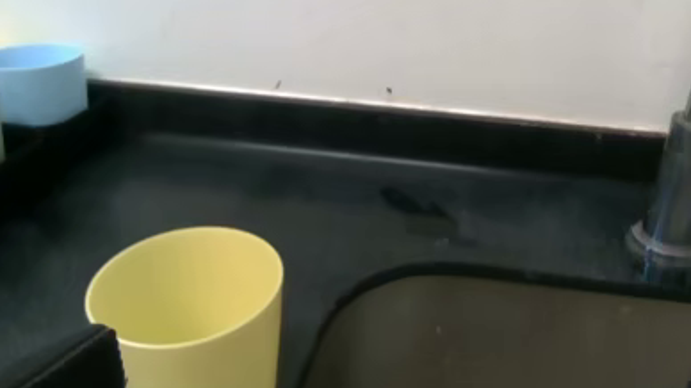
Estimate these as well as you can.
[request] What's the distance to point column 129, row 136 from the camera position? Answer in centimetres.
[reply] 56.6 cm
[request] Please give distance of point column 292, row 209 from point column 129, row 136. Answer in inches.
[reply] 8.2 in
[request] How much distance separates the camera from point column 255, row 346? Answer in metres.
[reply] 0.239 m
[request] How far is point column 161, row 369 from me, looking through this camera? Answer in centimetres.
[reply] 22.9 cm
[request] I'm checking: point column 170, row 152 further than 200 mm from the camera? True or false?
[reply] True
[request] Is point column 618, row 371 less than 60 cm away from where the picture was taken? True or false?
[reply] True
